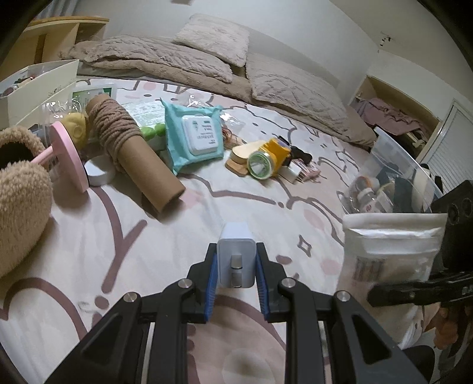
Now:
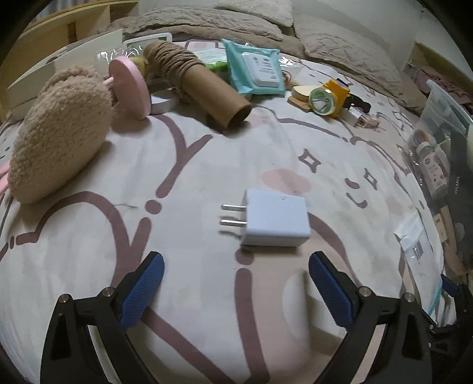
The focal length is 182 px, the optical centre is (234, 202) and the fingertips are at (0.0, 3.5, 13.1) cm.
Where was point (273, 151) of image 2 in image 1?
[205, 239]
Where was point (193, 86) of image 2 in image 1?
[128, 165]
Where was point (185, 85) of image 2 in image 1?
[121, 160]
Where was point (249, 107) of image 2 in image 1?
[182, 191]
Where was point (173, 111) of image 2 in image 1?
[111, 184]
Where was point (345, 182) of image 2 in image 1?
[276, 260]
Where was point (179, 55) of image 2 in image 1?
[117, 123]
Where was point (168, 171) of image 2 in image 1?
[108, 265]
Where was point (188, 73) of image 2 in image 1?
[124, 147]
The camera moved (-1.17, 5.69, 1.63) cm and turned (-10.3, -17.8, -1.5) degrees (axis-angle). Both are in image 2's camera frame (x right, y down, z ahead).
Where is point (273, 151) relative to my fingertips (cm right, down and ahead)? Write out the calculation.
In image 1: (205, 239)
Lens distortion: small
Without the rotation = (205, 239) rotated by (10.3, 17.8, 1.5) degrees = (262, 205)
Shift in y = 205 − 151 = 54 px
Pixels from centre = 205 − 202 = 3 px
Depth = (focal length × move down − pixels from centre × move ahead) ÷ shift = (182 × 5.69 − 3 × 1.63) ÷ 54 = (1035.58 − 4.89) ÷ 54 = 1030.69 ÷ 54 = 19.1 cm
Right of the camera ≈ 4.3 cm
Down from the camera ≈ -5.6 cm
Offset = (right, down, depth) − fingertips = (4.3, -5.6, 19.1) − (0.0, 3.5, 13.1) = (4.3, -9.1, 6.0) cm
Between the fingers? no
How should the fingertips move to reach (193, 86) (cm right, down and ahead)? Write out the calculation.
In image 1: (128, 165)
Lens distortion: too large to triangulate
Estimated depth ≈ 17.8 cm
Right of the camera ≈ -4.9 cm
Down from the camera ≈ -13.6 cm
Offset = (right, down, depth) − fingertips = (-4.9, -13.6, 17.8) − (0.0, 3.5, 13.1) = (-4.9, -17.1, 4.7) cm
Between the fingers? no
